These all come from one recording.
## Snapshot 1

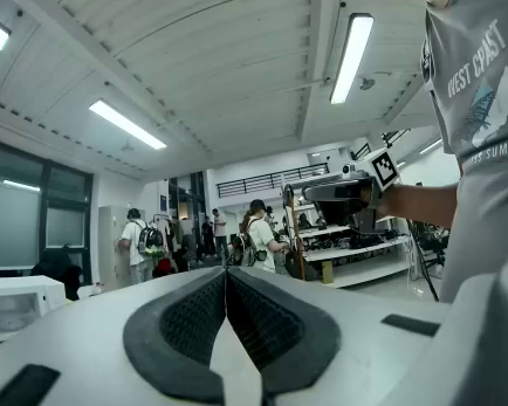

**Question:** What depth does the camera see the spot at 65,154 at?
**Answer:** approx. 1.90 metres

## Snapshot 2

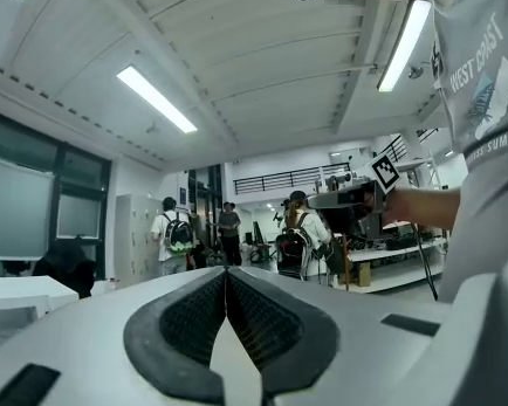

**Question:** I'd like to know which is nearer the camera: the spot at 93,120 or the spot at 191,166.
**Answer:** the spot at 93,120

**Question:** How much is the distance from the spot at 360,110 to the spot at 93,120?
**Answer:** approx. 4.56 metres

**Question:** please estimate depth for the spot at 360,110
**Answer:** approx. 2.71 metres

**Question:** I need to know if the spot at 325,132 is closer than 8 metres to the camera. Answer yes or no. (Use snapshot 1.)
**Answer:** yes

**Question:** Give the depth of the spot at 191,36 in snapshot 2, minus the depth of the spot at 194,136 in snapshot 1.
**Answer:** -1.77 metres

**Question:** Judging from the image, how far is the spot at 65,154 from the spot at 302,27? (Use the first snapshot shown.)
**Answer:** approx. 3.84 metres

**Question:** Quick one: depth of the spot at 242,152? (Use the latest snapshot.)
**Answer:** approx. 3.52 metres

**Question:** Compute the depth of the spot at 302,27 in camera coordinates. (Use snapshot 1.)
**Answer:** approx. 1.23 metres

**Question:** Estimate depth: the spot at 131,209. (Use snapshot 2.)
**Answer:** approx. 2.45 metres

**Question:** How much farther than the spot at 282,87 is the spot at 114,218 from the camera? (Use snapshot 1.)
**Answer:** approx. 0.51 metres

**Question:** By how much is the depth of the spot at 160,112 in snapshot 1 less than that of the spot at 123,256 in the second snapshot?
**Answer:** 0.47 metres

